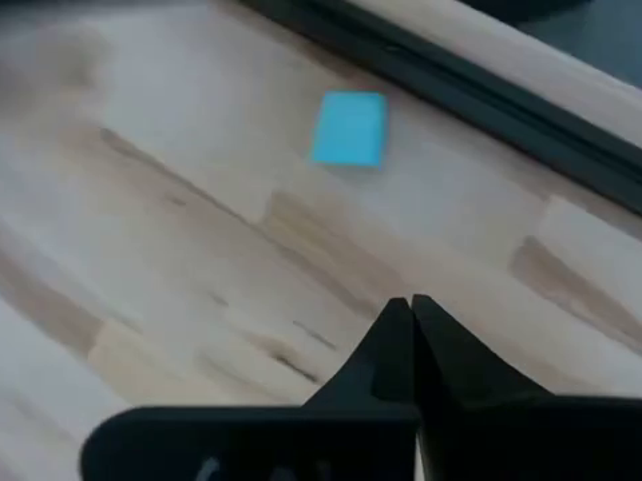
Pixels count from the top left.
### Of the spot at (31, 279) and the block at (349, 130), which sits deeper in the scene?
the spot at (31, 279)

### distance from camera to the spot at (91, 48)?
around 260 mm

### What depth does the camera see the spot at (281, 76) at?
around 221 mm

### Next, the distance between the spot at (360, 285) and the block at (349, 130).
around 73 mm

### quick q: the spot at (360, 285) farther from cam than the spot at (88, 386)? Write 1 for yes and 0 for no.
0

